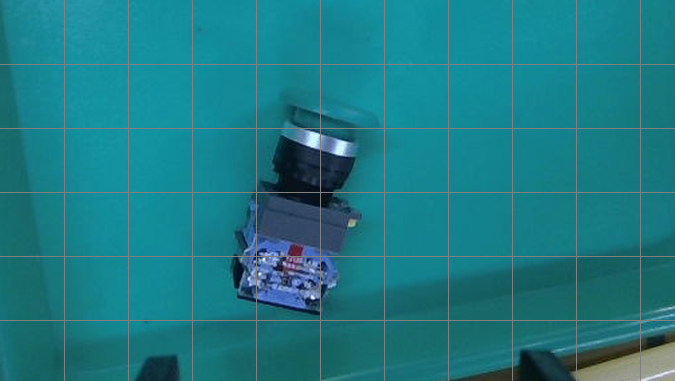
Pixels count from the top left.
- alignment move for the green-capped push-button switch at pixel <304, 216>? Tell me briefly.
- 1.0 centimeters left and 2.8 centimeters up.
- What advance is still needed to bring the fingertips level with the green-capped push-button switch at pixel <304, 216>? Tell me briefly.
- 5.7 centimeters from the fingertips.
